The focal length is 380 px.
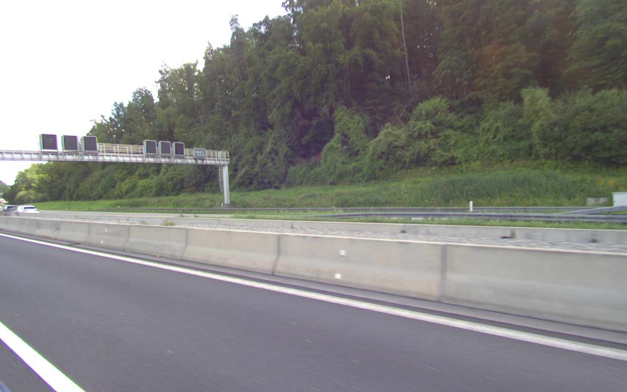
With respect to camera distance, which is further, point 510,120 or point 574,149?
point 510,120

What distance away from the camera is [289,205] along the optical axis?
160ft

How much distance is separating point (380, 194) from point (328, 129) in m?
25.4

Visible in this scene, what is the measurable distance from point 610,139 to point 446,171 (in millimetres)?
14960

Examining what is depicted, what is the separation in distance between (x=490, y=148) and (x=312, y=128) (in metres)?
30.6

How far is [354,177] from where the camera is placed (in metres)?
52.5

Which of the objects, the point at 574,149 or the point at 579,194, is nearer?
the point at 579,194

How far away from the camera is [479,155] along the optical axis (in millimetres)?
43923

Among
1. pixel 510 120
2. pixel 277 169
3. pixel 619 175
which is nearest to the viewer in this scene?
pixel 619 175

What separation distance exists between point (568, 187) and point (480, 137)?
529 inches

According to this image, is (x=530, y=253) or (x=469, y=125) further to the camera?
(x=469, y=125)

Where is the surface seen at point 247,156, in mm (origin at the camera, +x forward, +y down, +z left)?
(68996, -7156, 12179)

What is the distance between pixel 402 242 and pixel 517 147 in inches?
1561

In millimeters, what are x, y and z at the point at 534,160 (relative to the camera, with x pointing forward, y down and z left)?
(40676, -3598, -23052)

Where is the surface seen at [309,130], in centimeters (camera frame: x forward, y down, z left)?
(7501, -1258, 79)

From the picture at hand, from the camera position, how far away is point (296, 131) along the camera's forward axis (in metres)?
65.4

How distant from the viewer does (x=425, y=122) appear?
4749 cm

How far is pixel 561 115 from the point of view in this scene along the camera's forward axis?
40.3 meters

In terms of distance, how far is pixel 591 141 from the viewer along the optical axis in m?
36.1

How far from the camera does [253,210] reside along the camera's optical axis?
4757cm

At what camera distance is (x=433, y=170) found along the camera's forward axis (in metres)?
45.9

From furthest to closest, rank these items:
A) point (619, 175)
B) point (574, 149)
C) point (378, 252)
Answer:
point (574, 149) → point (619, 175) → point (378, 252)

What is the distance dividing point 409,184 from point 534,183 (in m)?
13.7
